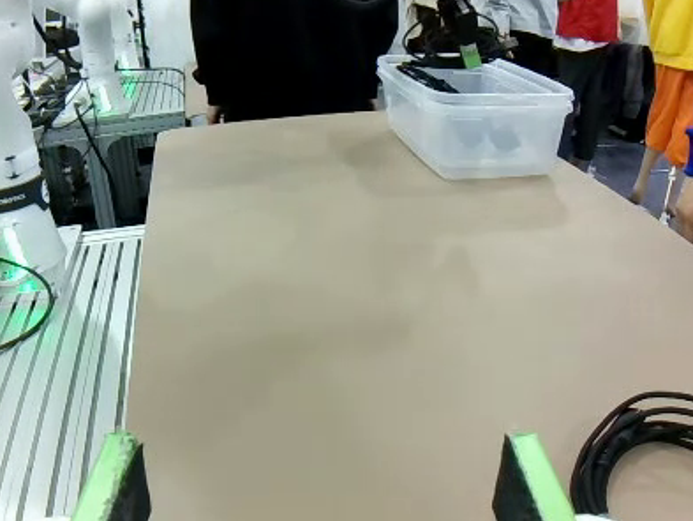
does the spot at pixel <651, 64> exceed 100 inches in distance from the camera
=> yep
does the spot at pixel <261, 410> exceed 10 inches in distance from the camera
=> yep
does the spot at pixel <263, 318> exceed 9 inches in distance from the camera
=> yep
